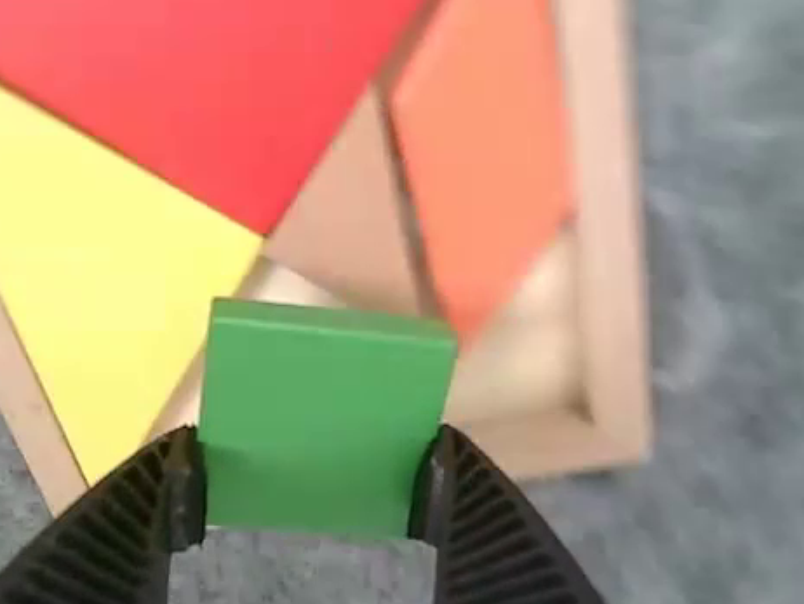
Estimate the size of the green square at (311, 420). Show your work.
True size ≈ 3.7 cm
Opposite edges: (202, 411), (436, 431)
Size in the image = √((436 − 202)² + (431 − 411)²) = 235 px
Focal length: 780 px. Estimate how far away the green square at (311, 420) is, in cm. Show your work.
Distance = focal length × true size / size in the image = 780 × 3.7 / 235 = 12.3 cm
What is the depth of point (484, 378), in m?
0.16
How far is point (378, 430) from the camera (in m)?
0.12
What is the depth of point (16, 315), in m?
0.14
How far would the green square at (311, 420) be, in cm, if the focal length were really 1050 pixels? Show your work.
Distance = focal length × true size / size in the image = 1050 × 3.7 / 235 = 16.5 cm
